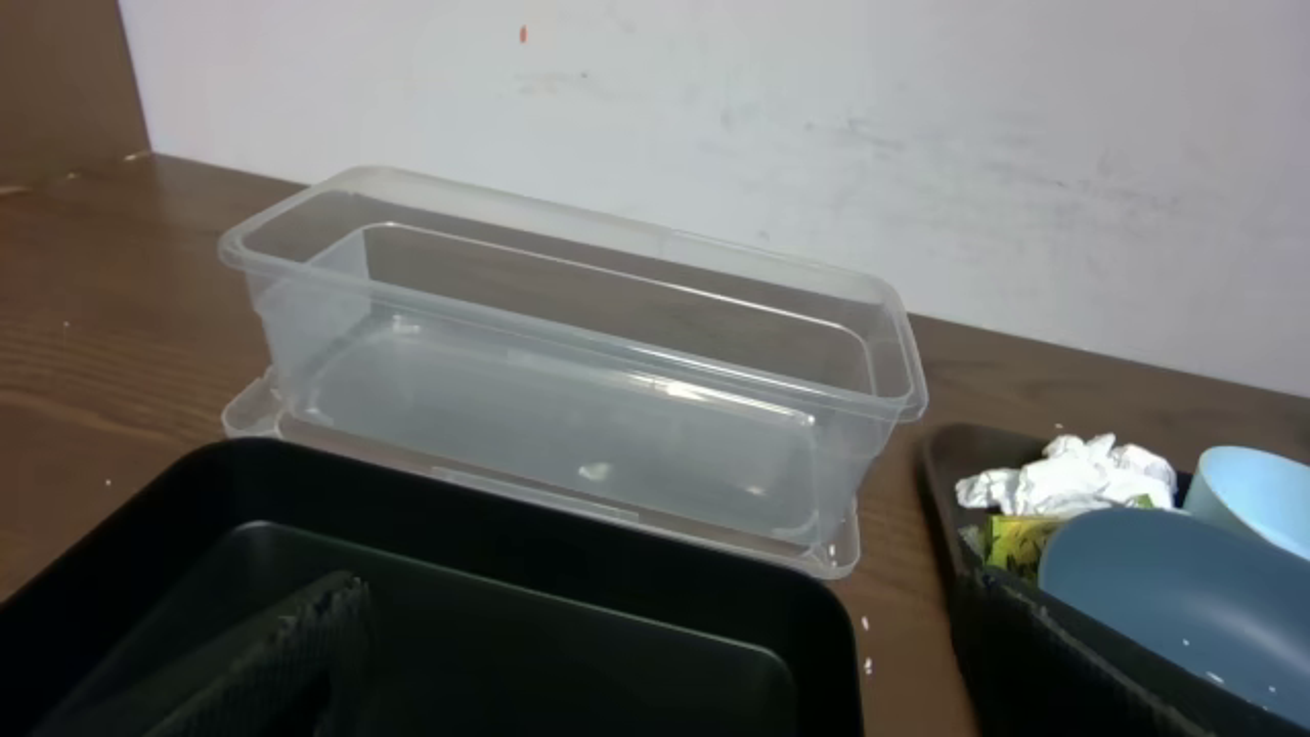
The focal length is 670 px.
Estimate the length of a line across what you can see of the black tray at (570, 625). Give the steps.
Physical size ≈ 26.8 cm
Opposite edges: (27, 587), (821, 587)
Apparent size = 821 - 27 = 794 px
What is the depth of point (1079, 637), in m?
0.072
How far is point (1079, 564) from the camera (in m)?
0.308
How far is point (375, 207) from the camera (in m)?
0.392
